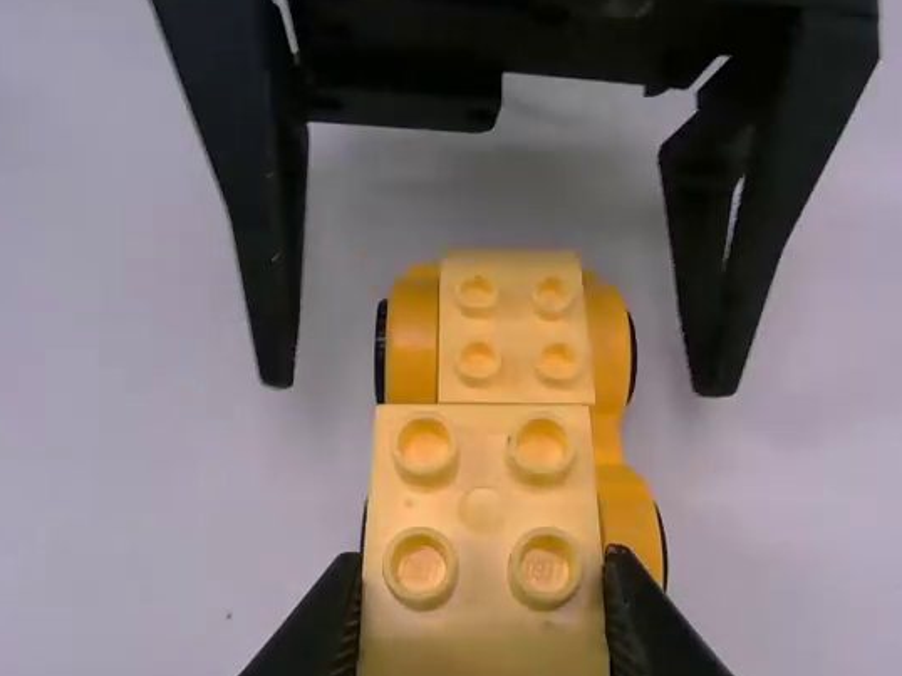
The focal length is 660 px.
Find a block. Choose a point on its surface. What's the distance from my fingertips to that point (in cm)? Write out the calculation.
Where the fingertips would meet: pixel (481, 587), depth ≈ 9.5 cm
Block: pixel (483, 611), depth ≈ 8.3 cm
Forward = object depth − fingertip depth = 8.3 − 9.5 = -1.2 cm
Right of the fingertips ≈ 0.0 cm
Down from the fingertips ≈ -0.1 cm
Straight-line distance = √(forward² + right² + down²) = √((-1.2)² + 0.0² + (-0.1)²) = 1.2 cm
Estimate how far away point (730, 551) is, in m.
0.159
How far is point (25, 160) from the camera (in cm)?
20.5
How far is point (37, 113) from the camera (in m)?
0.215
